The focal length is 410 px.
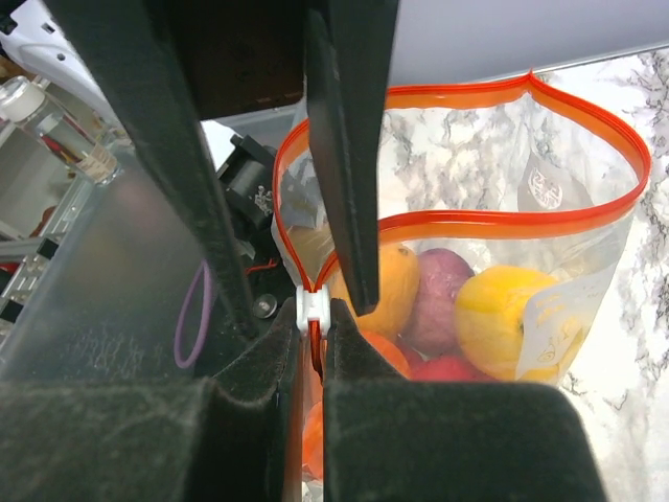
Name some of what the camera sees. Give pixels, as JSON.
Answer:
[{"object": "zipper", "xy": [502, 218]}]

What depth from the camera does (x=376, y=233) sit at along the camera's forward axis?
0.108 meters

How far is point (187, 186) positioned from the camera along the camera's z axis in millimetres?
93

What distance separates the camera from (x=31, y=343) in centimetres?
59.6

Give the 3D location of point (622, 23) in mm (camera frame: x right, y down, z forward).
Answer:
(349, -281, 497)

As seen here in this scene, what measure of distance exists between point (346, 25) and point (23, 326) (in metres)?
0.743

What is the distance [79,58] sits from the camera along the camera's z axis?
78 mm

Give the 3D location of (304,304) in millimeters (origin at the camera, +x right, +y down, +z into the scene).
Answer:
(-10, 16, 125)

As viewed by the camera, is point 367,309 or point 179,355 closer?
point 367,309

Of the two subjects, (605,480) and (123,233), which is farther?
(123,233)

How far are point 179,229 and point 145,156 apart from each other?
555mm

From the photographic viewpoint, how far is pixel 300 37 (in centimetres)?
12.0

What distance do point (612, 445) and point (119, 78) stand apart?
366 millimetres

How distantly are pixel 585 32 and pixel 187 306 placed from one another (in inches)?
24.05

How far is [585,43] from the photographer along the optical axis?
523mm

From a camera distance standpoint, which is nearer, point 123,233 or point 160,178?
point 160,178

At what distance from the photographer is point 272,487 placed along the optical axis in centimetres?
6.1

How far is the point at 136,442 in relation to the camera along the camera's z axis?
0.101 ft
